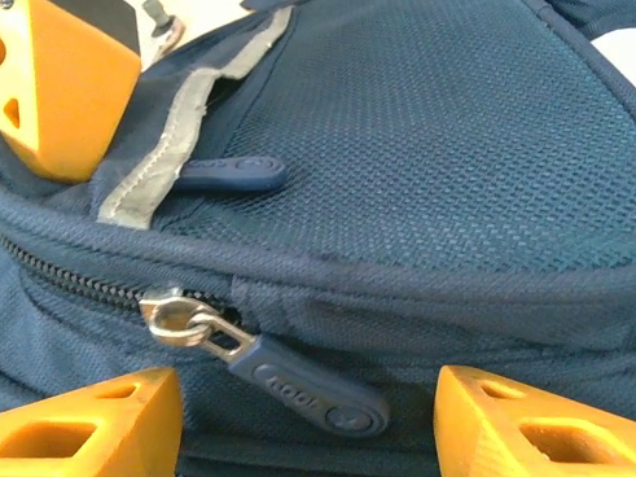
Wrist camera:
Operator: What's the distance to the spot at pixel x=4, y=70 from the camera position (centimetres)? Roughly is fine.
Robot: 10
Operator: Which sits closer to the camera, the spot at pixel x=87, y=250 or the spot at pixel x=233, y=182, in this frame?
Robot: spot at pixel x=87, y=250
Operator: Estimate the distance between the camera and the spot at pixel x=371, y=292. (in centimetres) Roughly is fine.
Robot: 9
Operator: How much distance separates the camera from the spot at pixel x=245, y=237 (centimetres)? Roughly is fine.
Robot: 10
